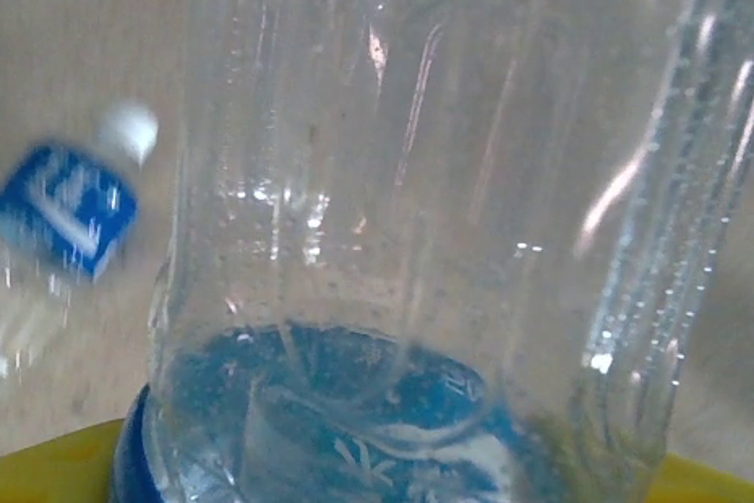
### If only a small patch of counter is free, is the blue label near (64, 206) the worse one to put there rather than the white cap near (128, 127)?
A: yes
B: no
A

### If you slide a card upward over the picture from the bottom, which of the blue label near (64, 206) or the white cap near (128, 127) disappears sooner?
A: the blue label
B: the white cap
A

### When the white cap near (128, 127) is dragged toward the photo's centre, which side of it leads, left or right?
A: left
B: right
B

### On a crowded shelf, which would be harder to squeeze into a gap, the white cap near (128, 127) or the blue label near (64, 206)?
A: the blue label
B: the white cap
A

